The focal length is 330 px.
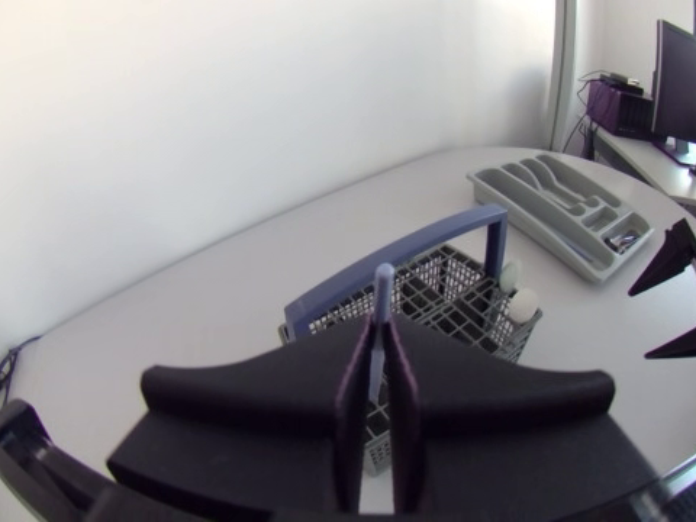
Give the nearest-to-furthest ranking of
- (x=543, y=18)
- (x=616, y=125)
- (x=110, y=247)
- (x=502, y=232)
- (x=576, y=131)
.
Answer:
(x=502, y=232) → (x=110, y=247) → (x=543, y=18) → (x=616, y=125) → (x=576, y=131)

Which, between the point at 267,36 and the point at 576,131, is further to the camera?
the point at 576,131

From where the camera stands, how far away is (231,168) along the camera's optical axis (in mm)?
599

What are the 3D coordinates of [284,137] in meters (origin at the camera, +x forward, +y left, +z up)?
(0.628, 0.132, 0.250)

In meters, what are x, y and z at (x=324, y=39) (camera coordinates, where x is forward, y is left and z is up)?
(0.552, 0.058, 0.441)

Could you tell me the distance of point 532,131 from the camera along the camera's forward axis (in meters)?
1.151

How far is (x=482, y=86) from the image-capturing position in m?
0.859

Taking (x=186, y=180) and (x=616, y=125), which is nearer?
(x=186, y=180)

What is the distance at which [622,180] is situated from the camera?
674 millimetres

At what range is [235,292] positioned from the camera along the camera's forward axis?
529 mm

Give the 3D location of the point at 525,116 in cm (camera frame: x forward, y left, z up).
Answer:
(106.7, -69.4, 56.4)

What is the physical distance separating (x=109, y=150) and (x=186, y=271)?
0.274 meters

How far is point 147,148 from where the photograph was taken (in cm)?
48.2

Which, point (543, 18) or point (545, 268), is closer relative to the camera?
point (545, 268)

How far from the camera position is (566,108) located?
2.464 ft

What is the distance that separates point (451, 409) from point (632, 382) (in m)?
0.463

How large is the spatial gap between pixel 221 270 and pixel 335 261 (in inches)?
8.43

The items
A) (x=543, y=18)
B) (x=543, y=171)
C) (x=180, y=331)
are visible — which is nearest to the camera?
(x=180, y=331)

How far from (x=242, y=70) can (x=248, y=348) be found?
474mm

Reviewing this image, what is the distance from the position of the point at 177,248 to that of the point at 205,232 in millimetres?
68

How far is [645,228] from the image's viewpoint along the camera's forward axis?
1.580 feet

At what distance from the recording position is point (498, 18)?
74.2 centimetres

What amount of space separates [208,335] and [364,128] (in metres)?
0.557
